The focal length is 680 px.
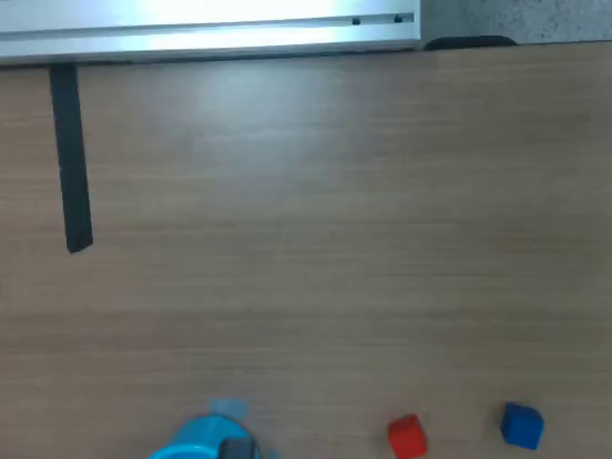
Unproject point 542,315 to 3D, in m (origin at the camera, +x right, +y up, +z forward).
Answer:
(0.194, -0.071, 0.561)

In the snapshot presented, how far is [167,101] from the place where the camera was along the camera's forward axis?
561 mm

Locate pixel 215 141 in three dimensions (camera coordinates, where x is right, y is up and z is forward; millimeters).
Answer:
(-75, 73, 562)

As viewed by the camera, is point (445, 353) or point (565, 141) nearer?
point (565, 141)

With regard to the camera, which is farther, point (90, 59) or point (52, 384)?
point (52, 384)

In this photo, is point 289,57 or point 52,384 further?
point 52,384

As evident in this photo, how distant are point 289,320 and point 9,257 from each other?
0.250m

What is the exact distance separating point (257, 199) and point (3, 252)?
0.228 m

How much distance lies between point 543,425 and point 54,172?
0.464m

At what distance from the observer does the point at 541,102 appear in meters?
0.533

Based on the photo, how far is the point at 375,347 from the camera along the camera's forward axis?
57.9cm

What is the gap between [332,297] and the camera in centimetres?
57.5

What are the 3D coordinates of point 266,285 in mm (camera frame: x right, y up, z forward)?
(-34, -48, 579)

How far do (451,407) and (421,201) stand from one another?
0.179 metres

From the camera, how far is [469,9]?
118.9cm

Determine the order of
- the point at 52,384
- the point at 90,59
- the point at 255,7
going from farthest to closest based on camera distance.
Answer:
the point at 52,384 > the point at 90,59 > the point at 255,7

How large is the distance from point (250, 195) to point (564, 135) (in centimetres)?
25.7

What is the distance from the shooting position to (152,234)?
581 mm

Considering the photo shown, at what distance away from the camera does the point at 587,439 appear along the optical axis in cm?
57.4

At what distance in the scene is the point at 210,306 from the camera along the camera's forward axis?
58.7cm

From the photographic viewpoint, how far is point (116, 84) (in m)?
0.563

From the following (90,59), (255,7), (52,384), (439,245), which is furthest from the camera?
(52,384)

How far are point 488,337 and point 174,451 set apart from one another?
0.883 feet
